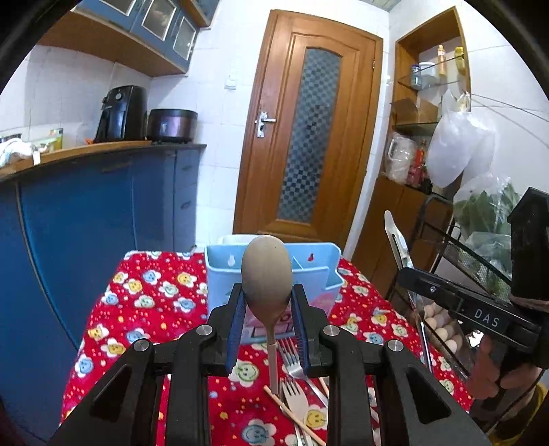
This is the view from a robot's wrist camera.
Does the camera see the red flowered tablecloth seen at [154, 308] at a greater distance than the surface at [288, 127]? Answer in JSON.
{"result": false}

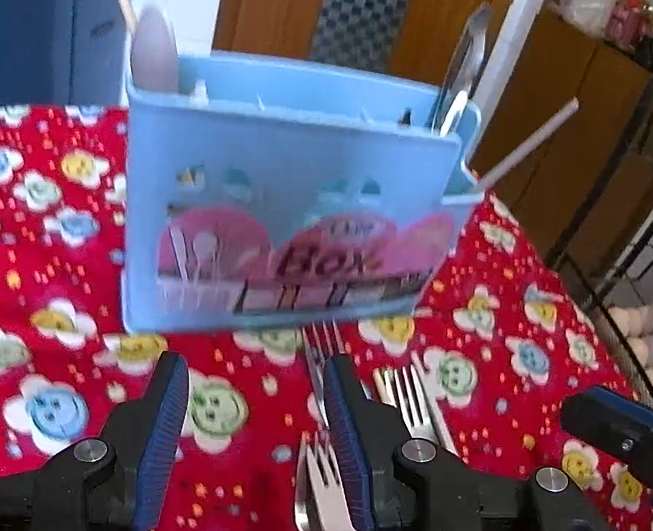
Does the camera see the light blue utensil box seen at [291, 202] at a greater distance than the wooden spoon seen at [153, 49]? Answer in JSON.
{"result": true}

